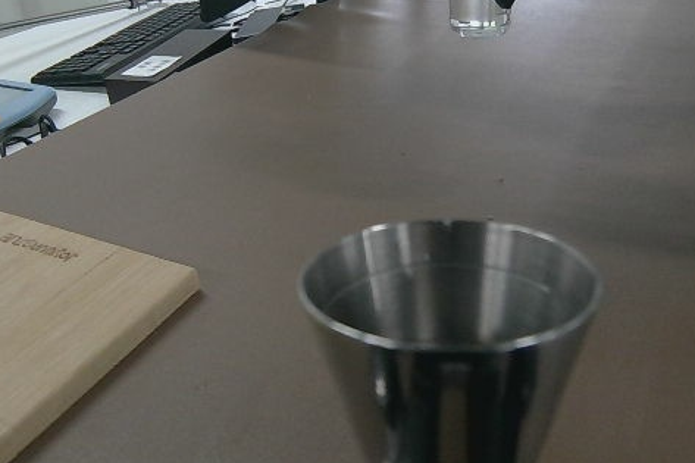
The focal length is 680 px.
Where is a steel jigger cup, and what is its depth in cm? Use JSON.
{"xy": [470, 374], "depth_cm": 16.4}
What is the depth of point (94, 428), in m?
0.35
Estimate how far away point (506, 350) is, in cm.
16.7
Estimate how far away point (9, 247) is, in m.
0.47
